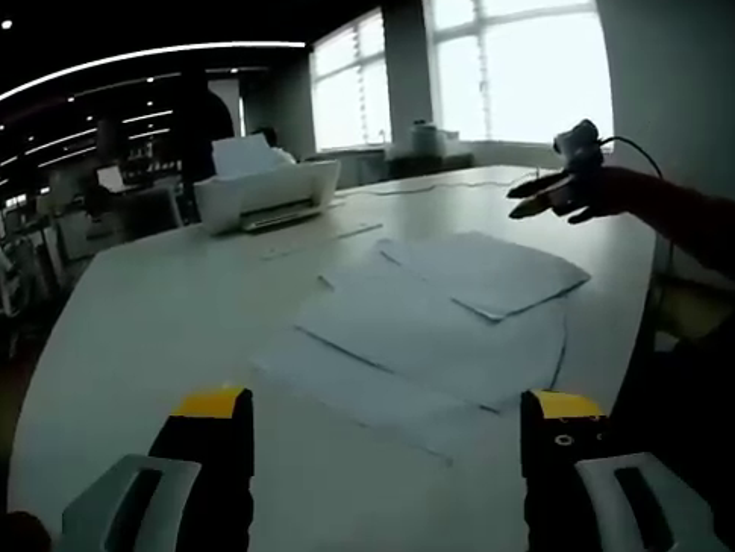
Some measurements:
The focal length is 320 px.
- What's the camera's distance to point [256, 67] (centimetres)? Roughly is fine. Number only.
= 429
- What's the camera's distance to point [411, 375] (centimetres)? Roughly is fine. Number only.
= 26
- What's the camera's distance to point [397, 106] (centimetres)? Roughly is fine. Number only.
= 293
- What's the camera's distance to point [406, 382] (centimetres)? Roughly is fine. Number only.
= 26
